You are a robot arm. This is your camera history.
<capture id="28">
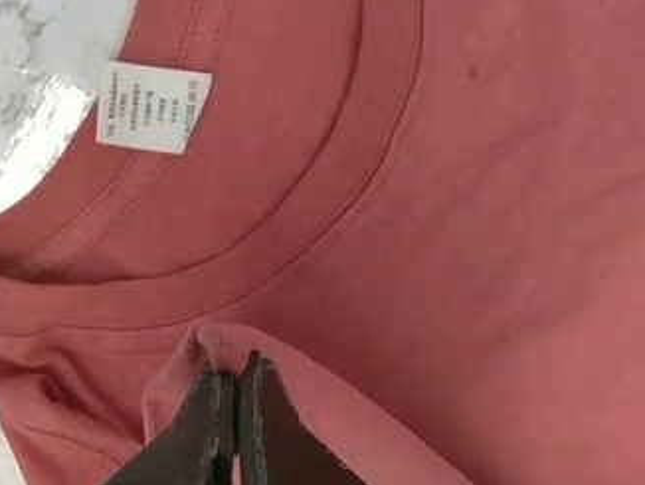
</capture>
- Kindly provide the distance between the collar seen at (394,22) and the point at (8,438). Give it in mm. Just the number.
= 193
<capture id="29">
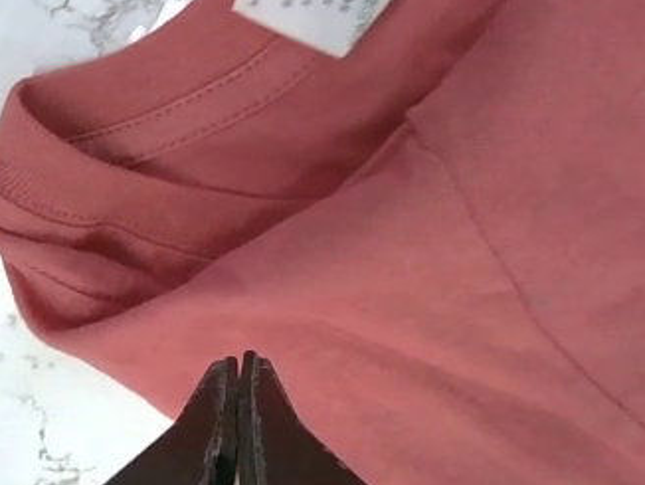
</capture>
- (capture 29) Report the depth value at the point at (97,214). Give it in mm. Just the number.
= 187
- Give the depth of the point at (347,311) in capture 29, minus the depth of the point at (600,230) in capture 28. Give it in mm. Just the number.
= -88
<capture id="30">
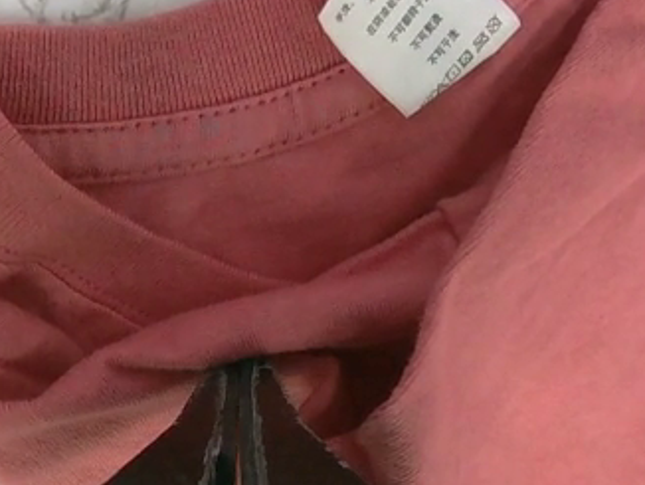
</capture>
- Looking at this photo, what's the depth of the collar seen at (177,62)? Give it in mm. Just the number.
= 130
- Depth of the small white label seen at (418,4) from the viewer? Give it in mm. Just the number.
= 138
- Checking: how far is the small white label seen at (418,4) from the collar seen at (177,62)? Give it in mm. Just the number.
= 43
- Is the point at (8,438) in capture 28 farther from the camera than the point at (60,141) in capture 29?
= Yes.
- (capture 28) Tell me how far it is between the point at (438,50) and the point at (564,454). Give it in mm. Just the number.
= 161
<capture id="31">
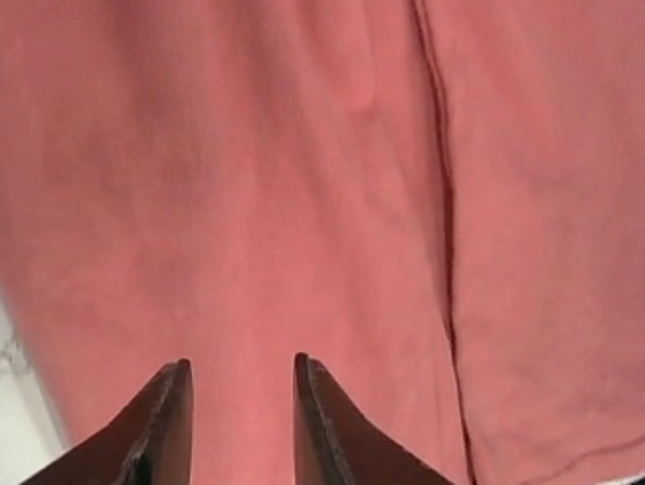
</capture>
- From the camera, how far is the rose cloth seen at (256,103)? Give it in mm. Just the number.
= 198
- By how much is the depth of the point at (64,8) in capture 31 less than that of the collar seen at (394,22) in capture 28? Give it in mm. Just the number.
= 95
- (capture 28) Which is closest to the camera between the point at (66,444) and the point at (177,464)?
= point at (177,464)
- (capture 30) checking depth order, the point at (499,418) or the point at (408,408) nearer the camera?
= point at (408,408)
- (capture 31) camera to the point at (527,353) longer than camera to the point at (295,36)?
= Yes.
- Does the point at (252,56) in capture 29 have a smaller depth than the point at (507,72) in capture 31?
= Yes.
